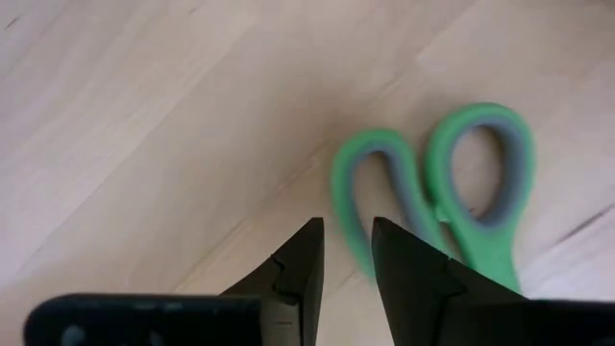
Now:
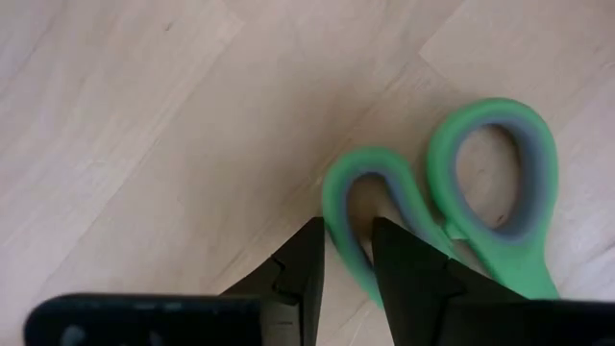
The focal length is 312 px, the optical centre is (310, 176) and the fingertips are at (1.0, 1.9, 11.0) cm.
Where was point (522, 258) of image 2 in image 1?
[495, 245]
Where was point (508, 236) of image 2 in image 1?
[487, 225]
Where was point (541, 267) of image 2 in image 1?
[508, 251]
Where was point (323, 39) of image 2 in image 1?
[331, 41]
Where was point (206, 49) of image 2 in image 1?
[213, 47]
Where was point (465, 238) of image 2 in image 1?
[449, 221]
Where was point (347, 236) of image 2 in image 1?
[347, 211]
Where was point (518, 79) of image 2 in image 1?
[503, 86]
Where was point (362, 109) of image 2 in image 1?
[364, 102]
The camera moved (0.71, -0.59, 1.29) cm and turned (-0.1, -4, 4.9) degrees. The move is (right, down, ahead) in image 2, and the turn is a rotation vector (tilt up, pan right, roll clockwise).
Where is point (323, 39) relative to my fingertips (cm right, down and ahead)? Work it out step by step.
Match in image 1: (331, 41)
Lens distortion: small
Without the rotation = (331, 41) rotated by (0.1, 4, -4.9) degrees = (341, 37)
Shift in x = 341 - 323 = 18 px
Pixels from centre = 341 - 310 = 31 px
Depth = (focal length * move right - pixels from centre * move ahead) / shift = (312 * 0.71 - 31 * 1.29) / 18 = (221.52 - 39.99) / 18 = 181.53 / 18 = 10.1 cm
Right of the camera = (x - centre x) * depth / focal length = (323 - 310) * 10.1 / 312 = 0.4 cm
Down from the camera = (y - centre y) * depth / focal length = (39 - 176) * 10.1 / 312 = -4.4 cm
From the fingertips = (right, down, depth) - fingertips = (0.4, -4.4, 10.1) - (1.0, 1.9, 11.0) = (-0.6, -6.3, -0.9) cm
Between the fingers? no
